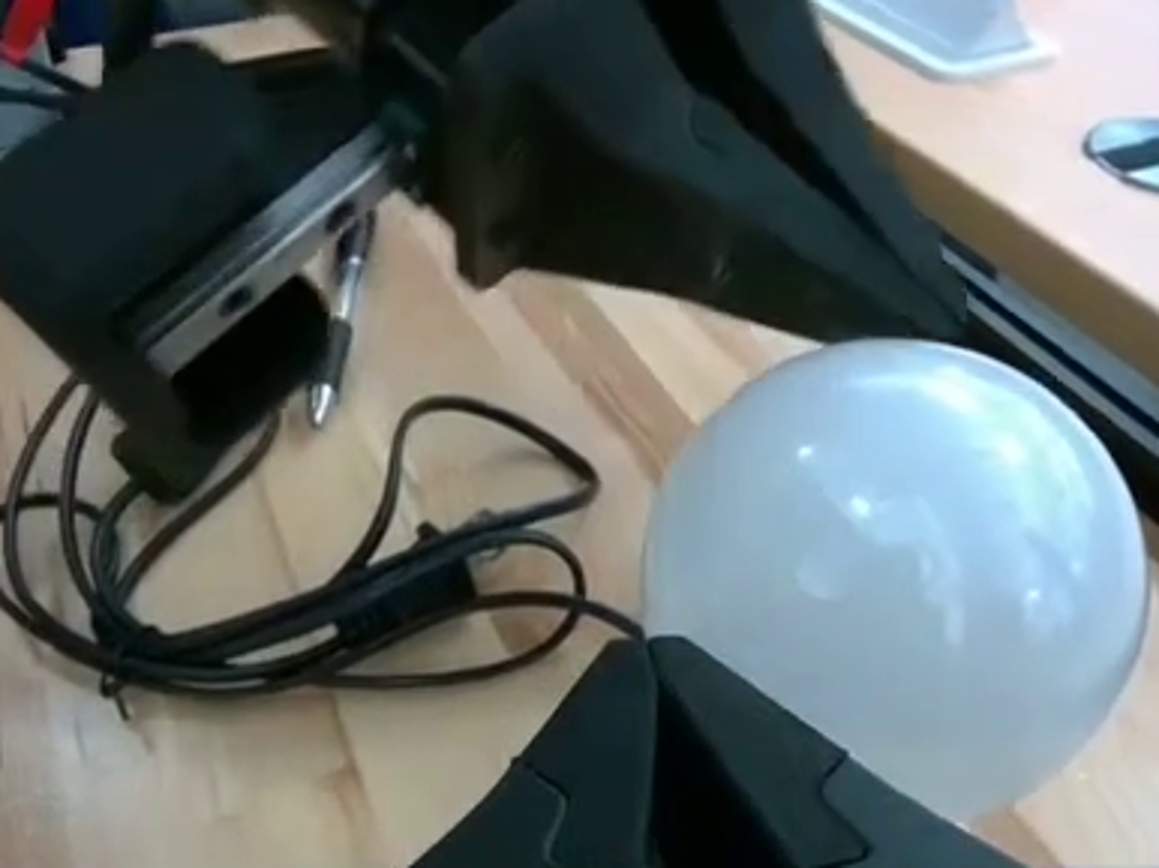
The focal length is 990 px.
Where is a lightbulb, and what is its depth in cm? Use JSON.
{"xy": [893, 551], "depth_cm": 12.1}
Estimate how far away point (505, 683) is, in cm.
25.8
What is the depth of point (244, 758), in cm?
24.3
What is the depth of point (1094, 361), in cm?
32.8
